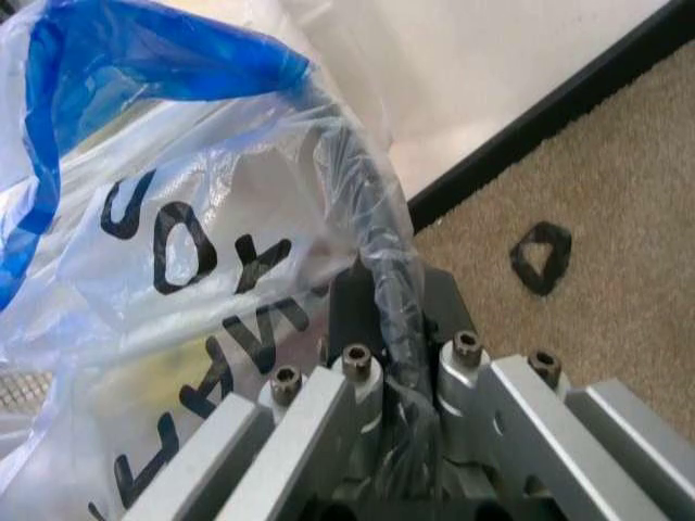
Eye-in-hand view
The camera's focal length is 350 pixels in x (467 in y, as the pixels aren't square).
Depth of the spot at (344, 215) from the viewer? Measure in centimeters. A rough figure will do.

11 centimeters

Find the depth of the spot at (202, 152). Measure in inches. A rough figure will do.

4 inches

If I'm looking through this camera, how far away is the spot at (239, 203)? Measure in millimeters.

110 millimeters

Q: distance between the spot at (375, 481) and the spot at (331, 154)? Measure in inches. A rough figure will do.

3 inches

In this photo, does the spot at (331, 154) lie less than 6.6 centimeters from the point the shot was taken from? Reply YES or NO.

NO

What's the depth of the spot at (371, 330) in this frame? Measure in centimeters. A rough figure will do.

10 centimeters

